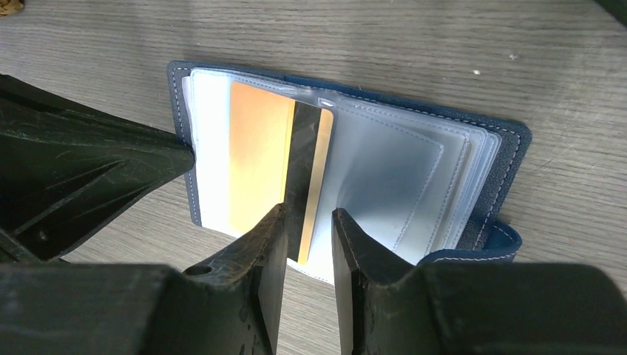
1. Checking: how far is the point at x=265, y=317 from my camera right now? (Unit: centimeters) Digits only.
8.7
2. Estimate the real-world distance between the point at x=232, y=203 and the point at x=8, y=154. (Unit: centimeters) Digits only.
9.3
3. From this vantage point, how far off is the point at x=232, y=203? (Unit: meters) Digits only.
0.178
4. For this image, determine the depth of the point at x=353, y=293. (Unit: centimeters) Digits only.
7.1
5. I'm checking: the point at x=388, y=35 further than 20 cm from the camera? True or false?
false
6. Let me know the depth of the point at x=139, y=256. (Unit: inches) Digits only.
10.5
